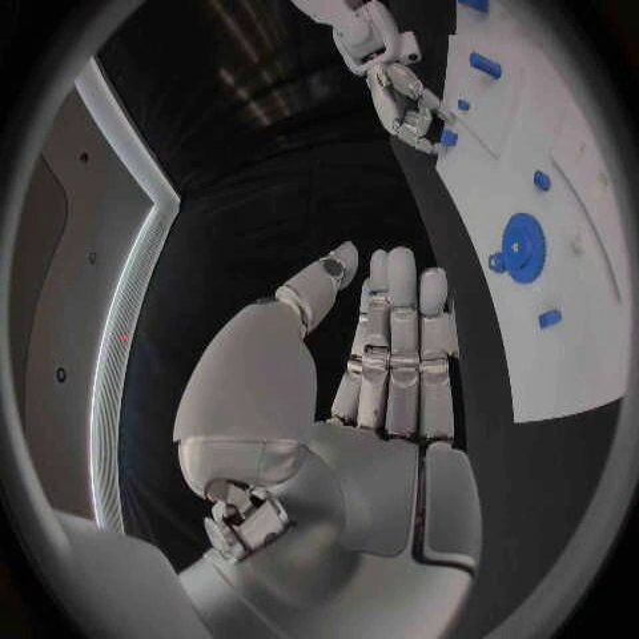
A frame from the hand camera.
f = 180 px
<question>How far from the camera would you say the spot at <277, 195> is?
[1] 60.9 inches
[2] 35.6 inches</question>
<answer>[2] 35.6 inches</answer>
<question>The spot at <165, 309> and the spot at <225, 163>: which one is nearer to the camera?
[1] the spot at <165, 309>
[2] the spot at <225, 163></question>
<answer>[1] the spot at <165, 309></answer>
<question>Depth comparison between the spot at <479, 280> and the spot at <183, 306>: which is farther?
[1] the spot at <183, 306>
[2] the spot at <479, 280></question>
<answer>[1] the spot at <183, 306></answer>
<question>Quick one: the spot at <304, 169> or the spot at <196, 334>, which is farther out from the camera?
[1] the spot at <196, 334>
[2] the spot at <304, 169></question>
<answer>[2] the spot at <304, 169></answer>
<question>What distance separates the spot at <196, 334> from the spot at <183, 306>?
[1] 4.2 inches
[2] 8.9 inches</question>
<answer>[2] 8.9 inches</answer>
